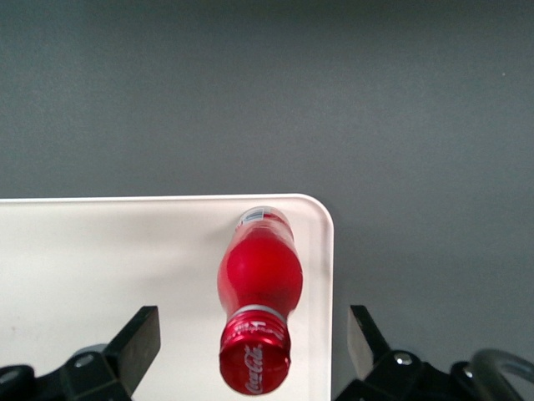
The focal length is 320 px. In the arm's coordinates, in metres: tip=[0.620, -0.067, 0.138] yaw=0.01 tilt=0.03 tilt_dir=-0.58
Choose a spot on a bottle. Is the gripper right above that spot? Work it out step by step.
Bottle: pixel (259, 288)
Spot straight below the gripper: (250, 311)
Offset right in the image ≈ 0.005 m
Offset up in the image ≈ 0.013 m
Image right, in the arm's axes = (cos(yaw), sin(yaw)) = (cos(0.01), sin(0.01)) = (1.000, 0.010)
Image up, in the arm's axes = (-sin(yaw), cos(yaw)) = (-0.010, 1.000)
Move = offset right * image right + offset up * image up = 0.005 * (1.000, 0.010) + 0.013 * (-0.010, 1.000) = (0.005, 0.013) m
Target = tip + move = (0.620, -0.067) + (0.005, 0.013) = (0.625, -0.054) m
Length of the move = sqrt(0.005^2 + 0.013^2) = 0.014 m
Lined up (within 0.02 m)? 0.014 < 0.02, so yes
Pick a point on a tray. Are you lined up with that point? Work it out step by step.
Tray: pixel (101, 260)
Spot straight below the gripper: (250, 311)
Offset right in the image ≈ -0.143 m
Offset up in the image ≈ -0.018 m (measured in the arm's xy plane; from this camera angle, the point appears above the landing spot)
Image right, in the arm's axes = (cos(yaw), sin(yaw)) = (cos(0.01), sin(0.01)) = (1.000, 0.010)
Image up, in the arm's axes = (-sin(yaw), cos(yaw)) = (-0.010, 1.000)
Move = offset right * image right + offset up * image up = -0.143 * (1.000, 0.010) + (-0.018) * (-0.010, 1.000) = (-0.143, -0.019) m
Target = tip + move = (0.620, -0.067) + (-0.143, -0.019) = (0.477, -0.086) m
Length of the move = sqrt((-0.143)^2 + (-0.019)^2) = 0.144 m
Lined up (within 0.02 m)? 0.144 >= 0.02, so no
